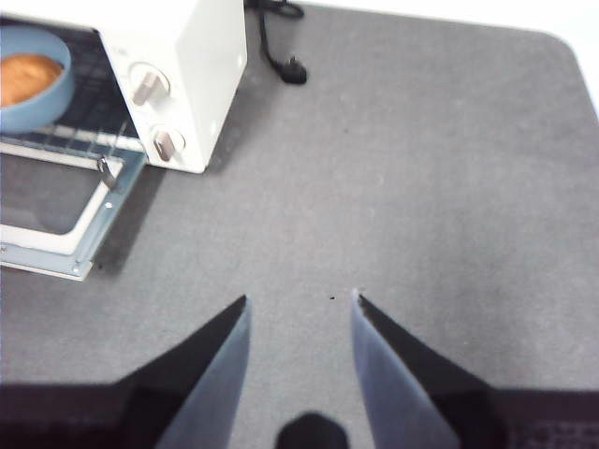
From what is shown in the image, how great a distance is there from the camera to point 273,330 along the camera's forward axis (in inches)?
16.87

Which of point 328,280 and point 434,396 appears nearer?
point 434,396

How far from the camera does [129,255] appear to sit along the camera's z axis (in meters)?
0.46

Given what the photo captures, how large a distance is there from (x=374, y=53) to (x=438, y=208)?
11.62 inches

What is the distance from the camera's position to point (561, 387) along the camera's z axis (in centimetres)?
42.0

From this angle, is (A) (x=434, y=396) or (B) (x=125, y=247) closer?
(A) (x=434, y=396)

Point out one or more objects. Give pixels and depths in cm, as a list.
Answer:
- bowl (56, 94): 40.1 cm
- oven (201, 65): 41.1 cm
- orange-brown potato (28, 77): 40.1 cm

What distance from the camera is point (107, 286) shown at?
440mm

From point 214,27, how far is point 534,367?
47.1 centimetres

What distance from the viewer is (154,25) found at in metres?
0.34

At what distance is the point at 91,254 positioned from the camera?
1.327 ft

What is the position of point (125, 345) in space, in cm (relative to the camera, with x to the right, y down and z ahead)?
(-17.5, 11.9, 41.1)

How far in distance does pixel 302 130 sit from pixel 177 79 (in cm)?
22.9

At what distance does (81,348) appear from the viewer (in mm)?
406

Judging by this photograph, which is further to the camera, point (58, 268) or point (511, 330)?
point (511, 330)

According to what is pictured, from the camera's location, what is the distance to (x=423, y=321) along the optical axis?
445mm

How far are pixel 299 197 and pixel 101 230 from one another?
0.721ft

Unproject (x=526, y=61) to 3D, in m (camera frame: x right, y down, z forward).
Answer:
(0.355, -0.262, 0.687)
